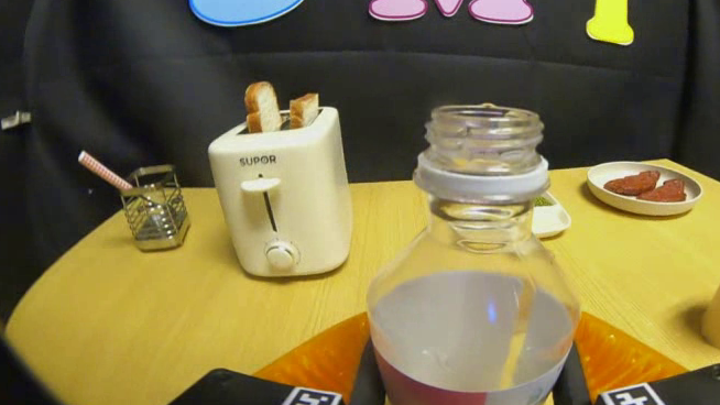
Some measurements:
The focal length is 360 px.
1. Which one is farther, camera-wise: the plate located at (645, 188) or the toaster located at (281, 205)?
The plate.
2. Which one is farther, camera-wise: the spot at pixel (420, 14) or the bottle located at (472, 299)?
The spot at pixel (420, 14).
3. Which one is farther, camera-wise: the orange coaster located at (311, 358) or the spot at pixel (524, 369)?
The orange coaster located at (311, 358).
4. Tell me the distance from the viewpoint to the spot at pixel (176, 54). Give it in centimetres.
Roughly 60.0 centimetres.
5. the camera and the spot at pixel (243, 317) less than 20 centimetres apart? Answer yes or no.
No.
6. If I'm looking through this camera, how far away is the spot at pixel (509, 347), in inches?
Roughly 3.0 inches.
